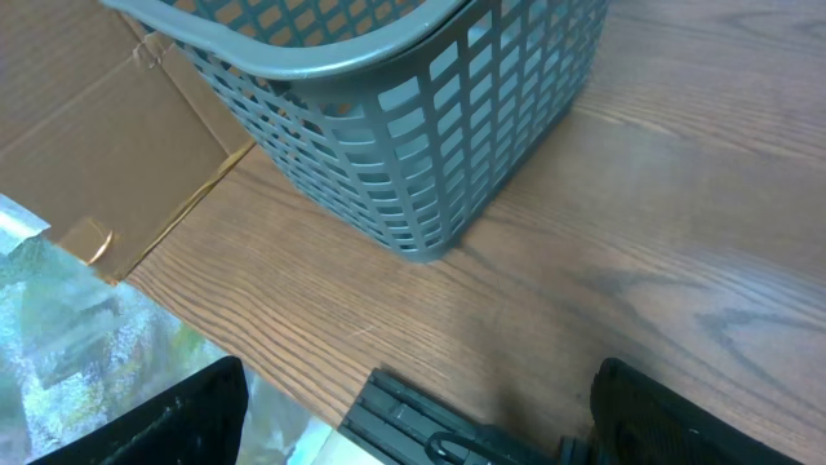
**Which way, and how far, should the hand shift sideways to be centered on the basket at [396, 97], in cm? Format: JSON Positive means right.**
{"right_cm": -1.0}

**Along the gripper frame's vertical axis, how far is the basket at [396, 97] from where the gripper points, in cm? Format: JSON Use signs: + is up.**
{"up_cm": 3.7}

**distance from camera to the basket at [396, 97], in cm? Format: JSON**
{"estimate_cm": 23.2}

